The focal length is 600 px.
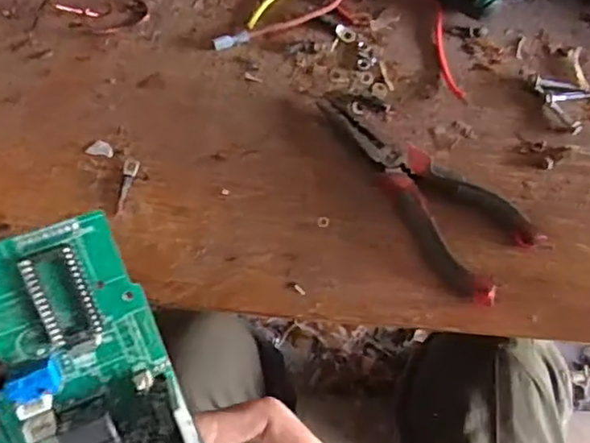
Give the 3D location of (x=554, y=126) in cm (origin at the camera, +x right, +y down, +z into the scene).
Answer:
(16.8, -6.1, 36.9)

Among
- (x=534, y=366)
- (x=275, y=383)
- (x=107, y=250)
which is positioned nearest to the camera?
(x=107, y=250)

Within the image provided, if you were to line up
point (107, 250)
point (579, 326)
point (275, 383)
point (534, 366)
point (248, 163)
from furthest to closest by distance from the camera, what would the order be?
point (275, 383)
point (534, 366)
point (248, 163)
point (579, 326)
point (107, 250)

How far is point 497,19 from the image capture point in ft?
1.310

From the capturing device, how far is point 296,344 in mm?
1027

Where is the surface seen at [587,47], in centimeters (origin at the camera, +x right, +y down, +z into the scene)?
(20.1, -11.9, 38.6)

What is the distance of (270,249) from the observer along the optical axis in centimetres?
34.8

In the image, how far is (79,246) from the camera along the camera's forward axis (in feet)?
0.745

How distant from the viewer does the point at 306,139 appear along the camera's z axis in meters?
0.365

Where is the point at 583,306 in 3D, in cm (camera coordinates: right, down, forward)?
(16.4, 4.9, 32.7)

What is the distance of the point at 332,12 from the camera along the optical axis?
397mm

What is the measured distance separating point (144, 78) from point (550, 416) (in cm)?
39.2

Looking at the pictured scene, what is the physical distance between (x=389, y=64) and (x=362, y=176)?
8.8 cm

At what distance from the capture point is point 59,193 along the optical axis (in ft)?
1.197

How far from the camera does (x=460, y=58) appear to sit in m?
0.389

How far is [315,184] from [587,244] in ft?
0.547

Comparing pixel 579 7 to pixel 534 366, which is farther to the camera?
pixel 534 366

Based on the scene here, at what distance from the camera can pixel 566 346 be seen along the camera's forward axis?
101.9cm

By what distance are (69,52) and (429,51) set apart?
0.767 feet

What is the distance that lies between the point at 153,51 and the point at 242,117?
7.7 cm

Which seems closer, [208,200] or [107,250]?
[107,250]

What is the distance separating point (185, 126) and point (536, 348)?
0.344m

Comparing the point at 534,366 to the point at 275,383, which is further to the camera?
the point at 275,383
